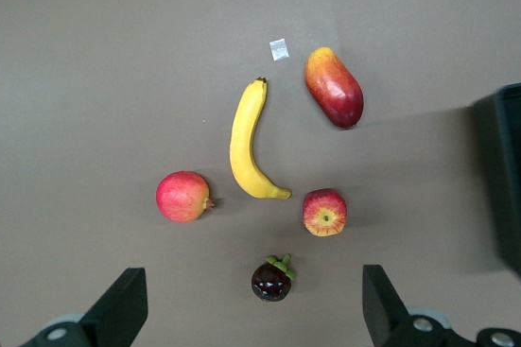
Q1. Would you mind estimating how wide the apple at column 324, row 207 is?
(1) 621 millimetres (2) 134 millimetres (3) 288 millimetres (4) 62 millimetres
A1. (4) 62 millimetres

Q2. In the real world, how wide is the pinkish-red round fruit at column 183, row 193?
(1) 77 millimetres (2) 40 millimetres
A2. (1) 77 millimetres

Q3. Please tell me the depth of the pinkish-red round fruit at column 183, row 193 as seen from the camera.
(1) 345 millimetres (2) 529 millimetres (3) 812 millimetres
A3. (2) 529 millimetres

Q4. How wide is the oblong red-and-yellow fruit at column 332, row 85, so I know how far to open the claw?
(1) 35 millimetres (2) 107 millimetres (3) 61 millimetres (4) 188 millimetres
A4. (3) 61 millimetres

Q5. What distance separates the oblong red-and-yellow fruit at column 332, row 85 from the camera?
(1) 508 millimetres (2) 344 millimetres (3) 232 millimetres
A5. (1) 508 millimetres

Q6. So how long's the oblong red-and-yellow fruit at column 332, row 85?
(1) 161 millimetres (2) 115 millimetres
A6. (2) 115 millimetres

